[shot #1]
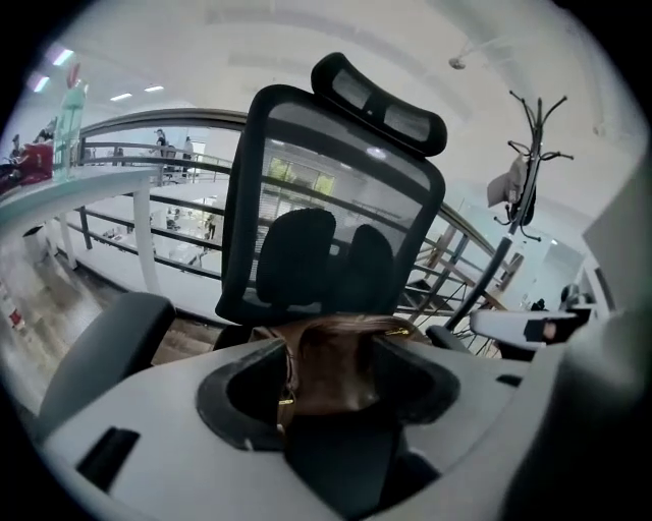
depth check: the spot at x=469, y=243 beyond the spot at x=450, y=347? yes
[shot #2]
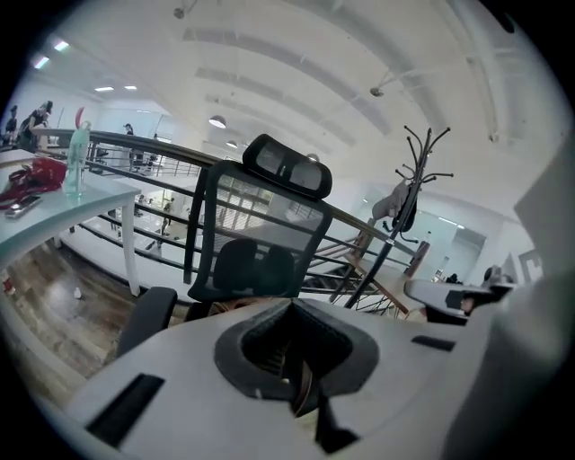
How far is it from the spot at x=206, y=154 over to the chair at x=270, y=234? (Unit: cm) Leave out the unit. 57.7
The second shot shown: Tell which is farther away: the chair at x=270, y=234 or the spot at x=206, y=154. spot at x=206, y=154
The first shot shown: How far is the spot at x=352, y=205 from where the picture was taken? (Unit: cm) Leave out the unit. 31.3
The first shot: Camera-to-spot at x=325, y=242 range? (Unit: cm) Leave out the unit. 31.2
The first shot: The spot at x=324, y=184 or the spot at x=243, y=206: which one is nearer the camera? spot at x=243, y=206
